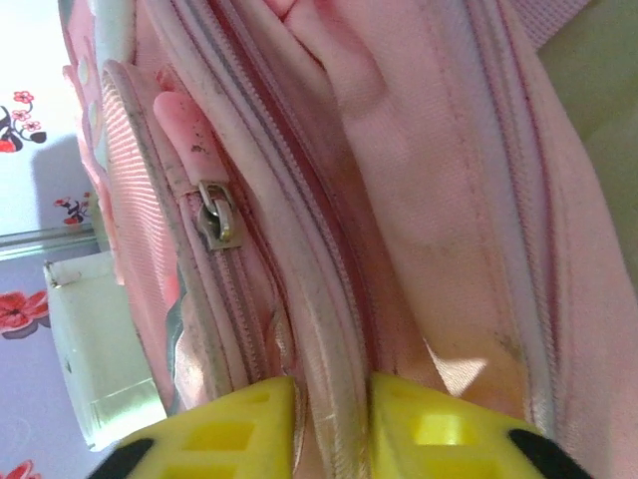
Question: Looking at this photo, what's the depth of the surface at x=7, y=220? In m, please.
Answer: 0.640 m

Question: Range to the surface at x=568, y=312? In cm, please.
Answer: 8.2 cm

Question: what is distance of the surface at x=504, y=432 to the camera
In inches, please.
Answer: 2.5 in

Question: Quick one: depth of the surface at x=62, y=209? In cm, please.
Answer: 67.4 cm

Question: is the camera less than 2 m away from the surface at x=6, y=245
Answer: yes

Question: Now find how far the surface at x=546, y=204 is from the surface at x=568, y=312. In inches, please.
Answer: 0.9 in

